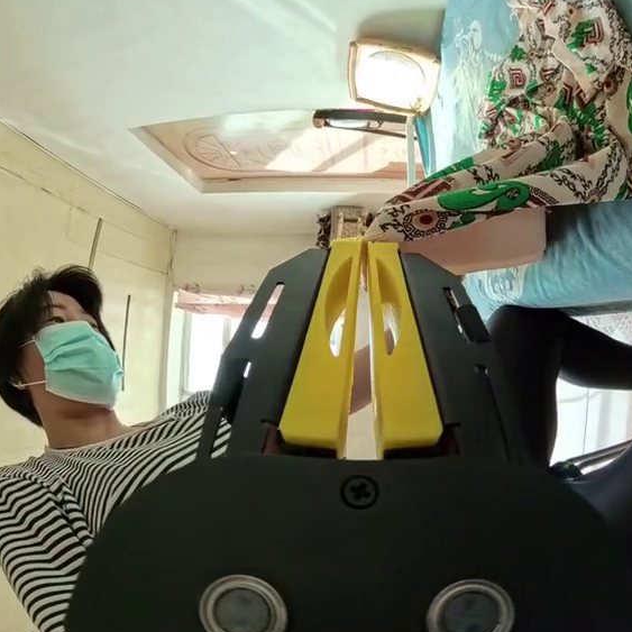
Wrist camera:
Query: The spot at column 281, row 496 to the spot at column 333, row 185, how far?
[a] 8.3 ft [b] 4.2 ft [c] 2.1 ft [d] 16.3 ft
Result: a
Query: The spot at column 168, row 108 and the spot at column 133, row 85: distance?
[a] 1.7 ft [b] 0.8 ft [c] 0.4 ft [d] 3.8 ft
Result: b
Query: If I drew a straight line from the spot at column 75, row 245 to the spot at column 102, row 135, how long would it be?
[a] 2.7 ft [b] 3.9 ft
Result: b
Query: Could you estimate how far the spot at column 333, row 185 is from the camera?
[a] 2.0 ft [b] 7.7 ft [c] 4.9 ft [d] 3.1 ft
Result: b
